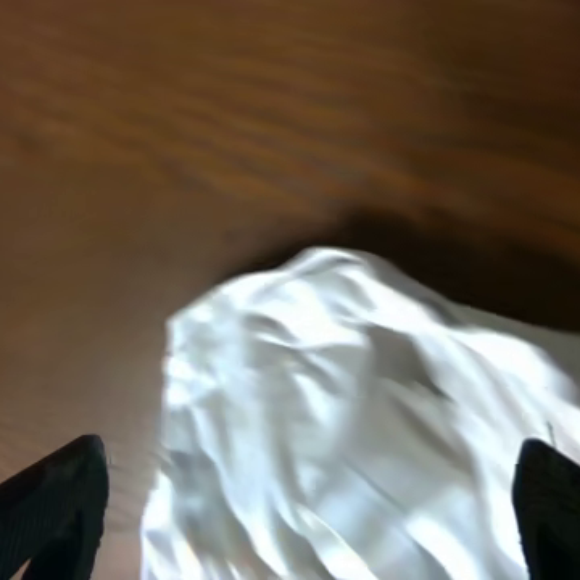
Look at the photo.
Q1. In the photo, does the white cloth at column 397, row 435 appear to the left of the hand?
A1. No.

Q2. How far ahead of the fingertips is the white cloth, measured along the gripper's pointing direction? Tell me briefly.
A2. I'd say 11.7 cm.

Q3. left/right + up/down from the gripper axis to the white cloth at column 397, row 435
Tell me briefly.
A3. The gripper should go 3.8 cm right and 8.9 cm down.

